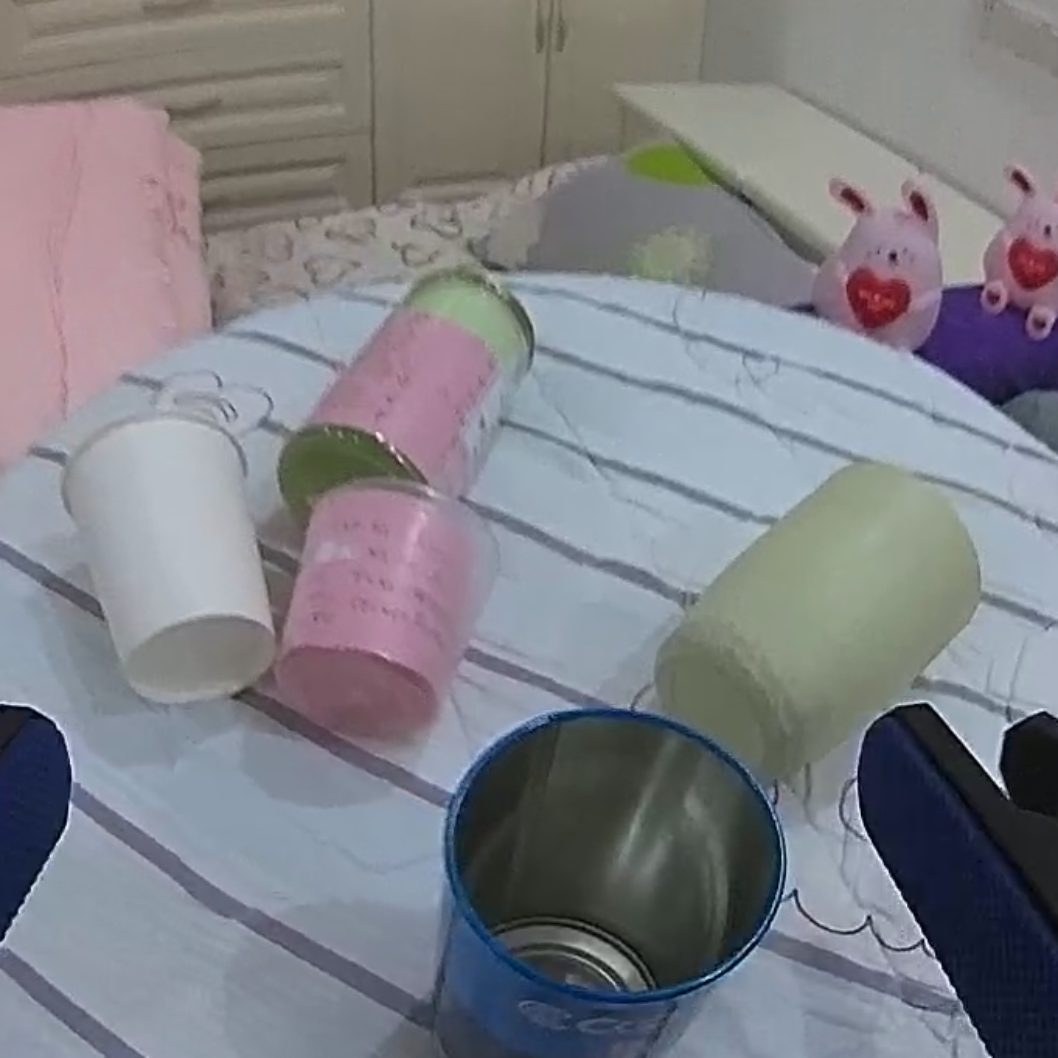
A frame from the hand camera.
Q1. If one person said the pink plastic cup at pixel [396, 569] is left of the white paper cup at pixel [154, 491] and another said the white paper cup at pixel [154, 491] is left of the pink plastic cup at pixel [396, 569], which claim would be wrong, the first claim or the second claim?
A1. The first claim

Q2. A person stands across from the camera looking straight at it. To that person, is the pink plastic cup at pixel [396, 569] on the left or right side of the white paper cup at pixel [154, 491]?
A2. Left

